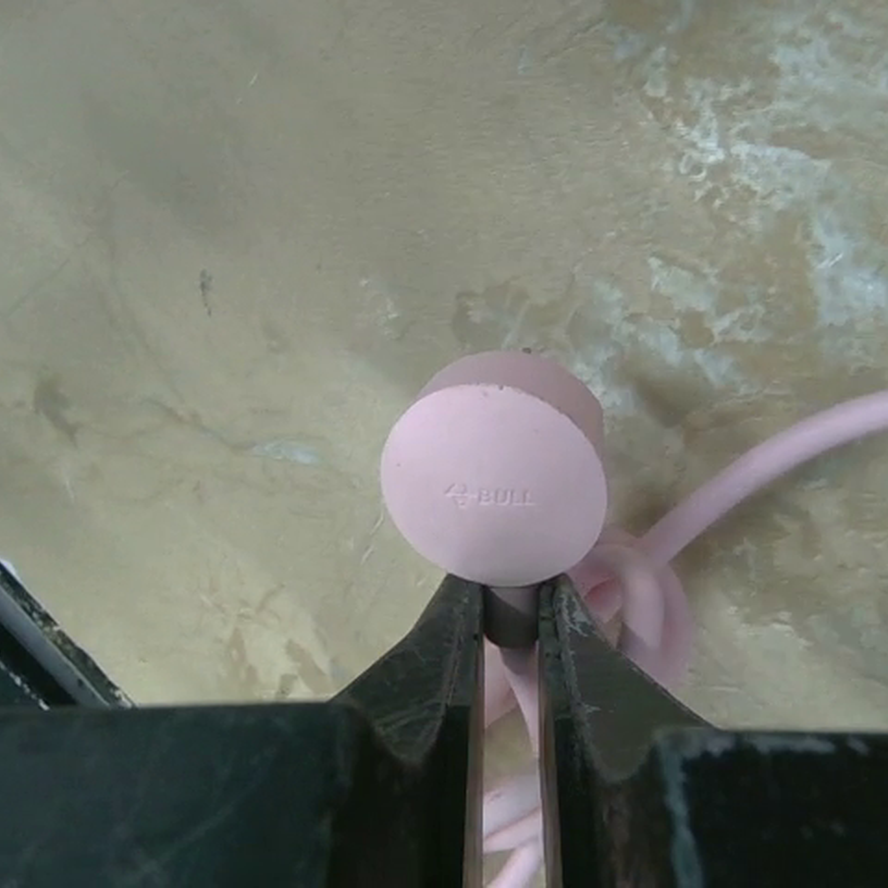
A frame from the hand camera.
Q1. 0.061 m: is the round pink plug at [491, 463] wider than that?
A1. no

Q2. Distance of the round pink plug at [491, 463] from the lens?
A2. 0.123 m

